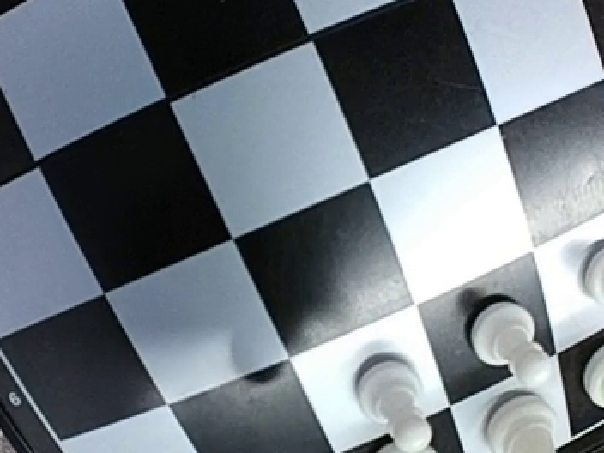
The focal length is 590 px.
I'd like the distance from the camera to the spot at (594, 345). A rough figure will do.
Answer: 0.14 meters.
Please estimate how far the spot at (594, 345) lies from the spot at (55, 280). A rough figure will do.
Answer: 0.14 meters.
How far do you reckon the spot at (429, 21) is from the spot at (151, 371)? A rough figure will do.
Answer: 0.10 meters.
Work out how far the spot at (55, 280) is from the camera's viewpoint. A rough figure will do.
Answer: 0.12 meters.
